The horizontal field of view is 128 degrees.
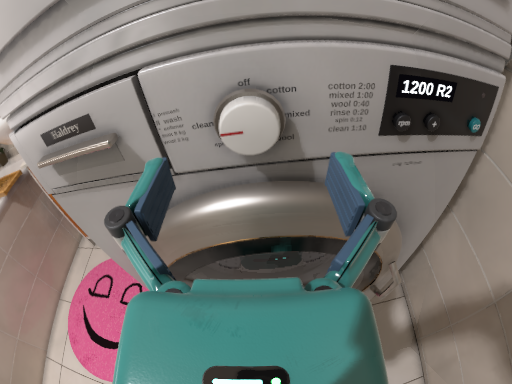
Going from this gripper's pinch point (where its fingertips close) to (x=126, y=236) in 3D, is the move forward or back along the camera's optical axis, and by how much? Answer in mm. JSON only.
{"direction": "back", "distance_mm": 47}

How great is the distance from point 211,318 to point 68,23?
222mm

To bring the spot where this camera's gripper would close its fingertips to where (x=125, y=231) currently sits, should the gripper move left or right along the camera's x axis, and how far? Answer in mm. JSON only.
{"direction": "left", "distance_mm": 52}

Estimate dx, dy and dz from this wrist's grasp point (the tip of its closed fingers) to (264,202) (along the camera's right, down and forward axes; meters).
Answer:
(0.012, 0.024, 0.081)

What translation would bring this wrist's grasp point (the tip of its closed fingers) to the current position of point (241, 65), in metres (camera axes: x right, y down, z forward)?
(-0.006, -0.077, 0.011)

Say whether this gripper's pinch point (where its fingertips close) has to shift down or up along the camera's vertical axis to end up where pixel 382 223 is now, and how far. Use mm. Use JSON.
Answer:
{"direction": "down", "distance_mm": 27}

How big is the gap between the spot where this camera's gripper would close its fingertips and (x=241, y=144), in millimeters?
42

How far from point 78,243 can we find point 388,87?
153.9 cm

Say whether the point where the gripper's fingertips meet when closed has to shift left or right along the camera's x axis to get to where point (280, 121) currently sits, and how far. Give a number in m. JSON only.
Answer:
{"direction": "right", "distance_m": 0.023}

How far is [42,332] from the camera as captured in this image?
0.614 meters

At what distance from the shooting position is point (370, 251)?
0.282ft

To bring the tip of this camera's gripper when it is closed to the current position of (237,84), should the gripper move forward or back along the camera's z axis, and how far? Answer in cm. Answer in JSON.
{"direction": "forward", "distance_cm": 2.1}

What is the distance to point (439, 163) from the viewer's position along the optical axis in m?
0.216

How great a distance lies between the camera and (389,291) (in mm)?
330

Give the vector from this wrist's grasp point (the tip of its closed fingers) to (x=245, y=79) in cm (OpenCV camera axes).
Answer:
(-0.4, -6.9, 1.8)

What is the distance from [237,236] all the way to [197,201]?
56 mm

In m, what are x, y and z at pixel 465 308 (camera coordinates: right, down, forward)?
(0.560, 0.311, 0.368)

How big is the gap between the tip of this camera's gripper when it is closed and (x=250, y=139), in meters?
0.041

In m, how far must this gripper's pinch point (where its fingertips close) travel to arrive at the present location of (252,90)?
0.061

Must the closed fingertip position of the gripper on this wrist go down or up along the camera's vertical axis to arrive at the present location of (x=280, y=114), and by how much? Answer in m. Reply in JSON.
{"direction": "up", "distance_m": 0.045}
